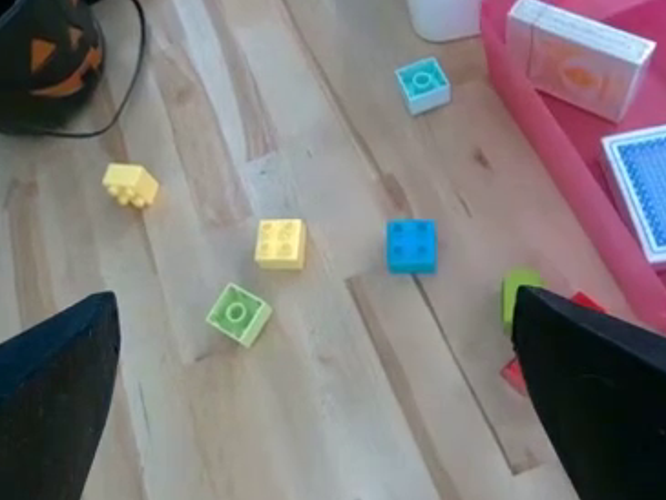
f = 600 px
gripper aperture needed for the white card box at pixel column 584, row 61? Best guess: 6.0 centimeters.
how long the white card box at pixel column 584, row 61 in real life It's 9.3 centimeters long.
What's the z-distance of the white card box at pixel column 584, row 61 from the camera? About 39.2 centimeters.
